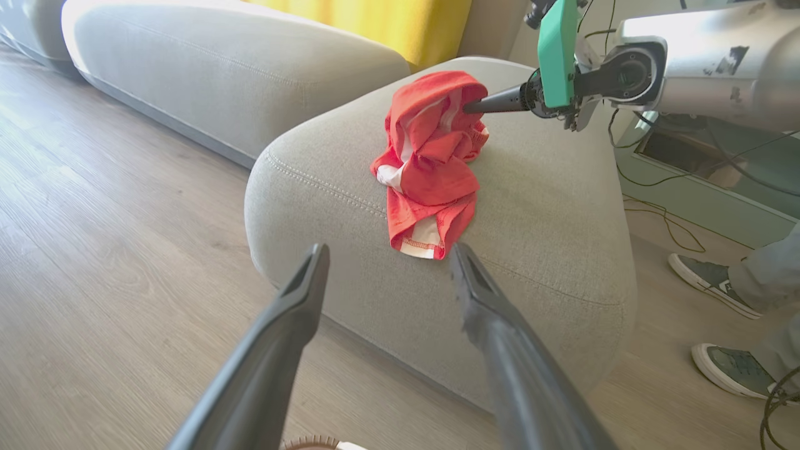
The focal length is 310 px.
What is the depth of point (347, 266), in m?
0.40
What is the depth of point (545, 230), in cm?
35.6
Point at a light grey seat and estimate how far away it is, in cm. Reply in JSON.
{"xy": [545, 235], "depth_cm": 35.2}
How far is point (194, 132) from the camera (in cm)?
86.0
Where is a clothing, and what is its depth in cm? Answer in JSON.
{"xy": [437, 136], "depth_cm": 34.8}
